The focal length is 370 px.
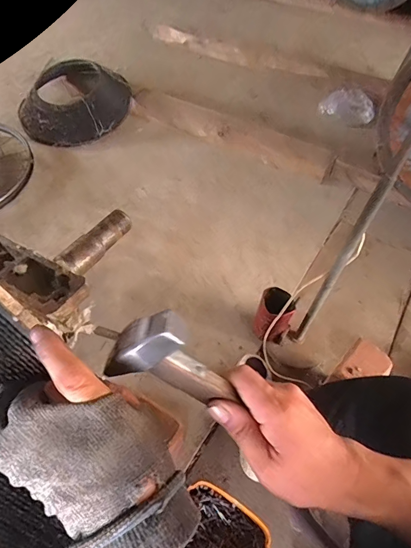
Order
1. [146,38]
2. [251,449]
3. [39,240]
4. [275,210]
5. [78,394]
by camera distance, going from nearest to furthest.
[78,394], [251,449], [39,240], [275,210], [146,38]

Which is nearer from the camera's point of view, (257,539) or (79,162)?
(257,539)

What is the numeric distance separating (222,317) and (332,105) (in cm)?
107.2

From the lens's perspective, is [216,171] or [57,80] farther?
[57,80]

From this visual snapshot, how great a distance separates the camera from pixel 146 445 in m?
0.248

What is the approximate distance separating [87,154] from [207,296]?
2.604ft

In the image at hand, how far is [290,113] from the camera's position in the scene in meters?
1.692

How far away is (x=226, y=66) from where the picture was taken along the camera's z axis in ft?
5.597

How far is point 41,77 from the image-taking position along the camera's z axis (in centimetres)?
159.8

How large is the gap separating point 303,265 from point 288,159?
0.456 metres

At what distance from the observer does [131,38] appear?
2.039 metres

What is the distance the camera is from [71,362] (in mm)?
239

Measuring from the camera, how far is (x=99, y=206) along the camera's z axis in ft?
4.233

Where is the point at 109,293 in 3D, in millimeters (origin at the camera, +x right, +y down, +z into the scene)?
(-291, 60, 1122)

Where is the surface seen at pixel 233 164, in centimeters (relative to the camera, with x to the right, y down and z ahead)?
(11.1, -43.0, 144.8)

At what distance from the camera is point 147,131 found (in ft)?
5.046

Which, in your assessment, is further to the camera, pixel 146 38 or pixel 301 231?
pixel 146 38

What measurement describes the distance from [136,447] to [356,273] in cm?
105.3

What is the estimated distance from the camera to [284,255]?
118.1 centimetres

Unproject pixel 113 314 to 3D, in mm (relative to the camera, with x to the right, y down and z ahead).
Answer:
(-262, 117, 1056)

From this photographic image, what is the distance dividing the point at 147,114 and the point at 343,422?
143.7 cm

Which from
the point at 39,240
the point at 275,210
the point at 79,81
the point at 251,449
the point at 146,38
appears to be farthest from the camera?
the point at 146,38

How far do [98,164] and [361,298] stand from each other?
1.066 metres
